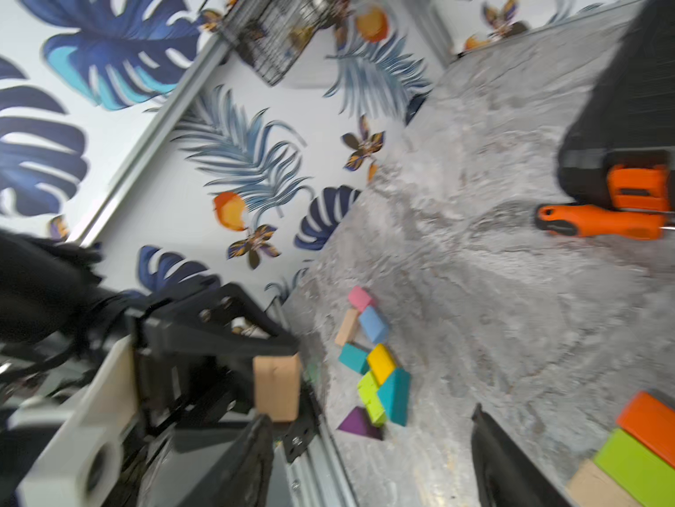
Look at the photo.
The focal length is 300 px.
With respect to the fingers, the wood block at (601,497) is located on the right.
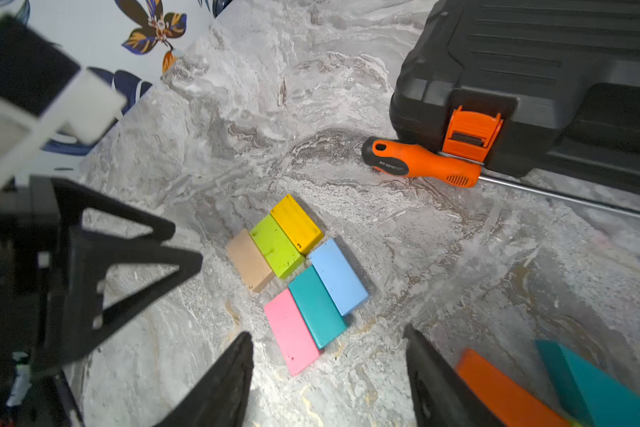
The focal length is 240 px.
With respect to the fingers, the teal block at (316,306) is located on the left.
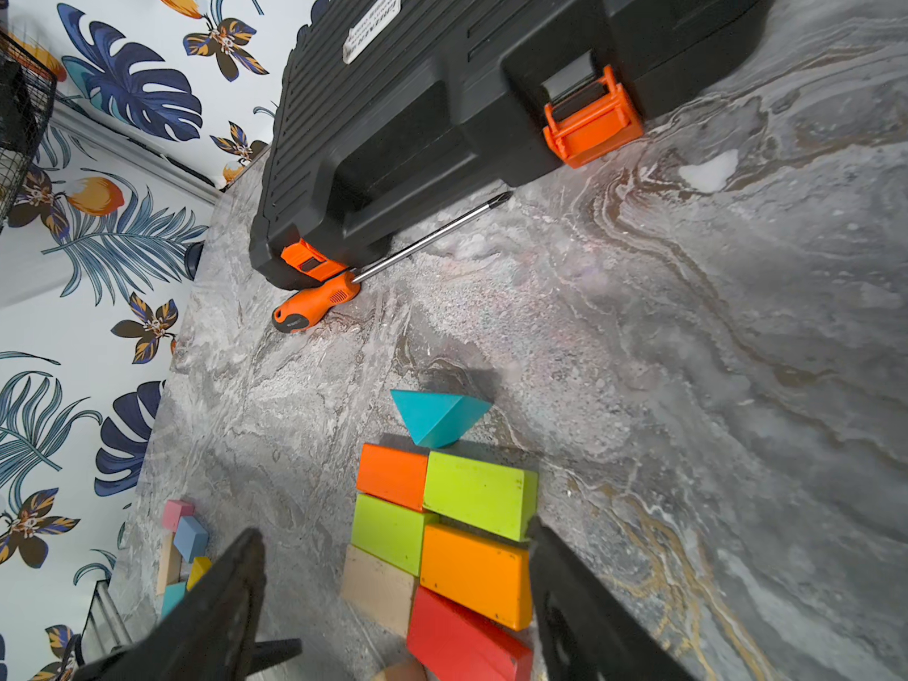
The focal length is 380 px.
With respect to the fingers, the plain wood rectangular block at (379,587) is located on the left.
